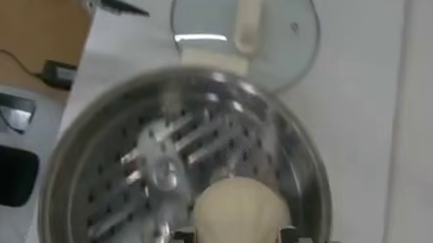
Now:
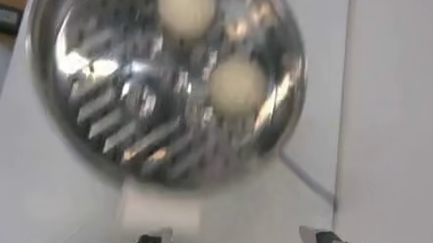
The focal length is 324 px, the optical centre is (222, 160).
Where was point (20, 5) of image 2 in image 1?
[78, 63]
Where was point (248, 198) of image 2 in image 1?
out of view
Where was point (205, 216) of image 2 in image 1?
out of view
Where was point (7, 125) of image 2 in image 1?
hidden
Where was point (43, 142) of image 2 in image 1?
hidden
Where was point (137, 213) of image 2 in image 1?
out of view
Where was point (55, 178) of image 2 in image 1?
out of view
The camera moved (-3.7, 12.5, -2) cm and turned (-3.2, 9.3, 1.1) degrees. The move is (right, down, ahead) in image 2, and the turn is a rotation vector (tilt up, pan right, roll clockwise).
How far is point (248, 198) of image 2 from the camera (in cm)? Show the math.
Same point in image 1: out of view, so can't triangulate
Depth ~ 57.2 cm
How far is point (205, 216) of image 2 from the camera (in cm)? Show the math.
Same point in image 1: out of view, so can't triangulate
Depth ~ 54.7 cm
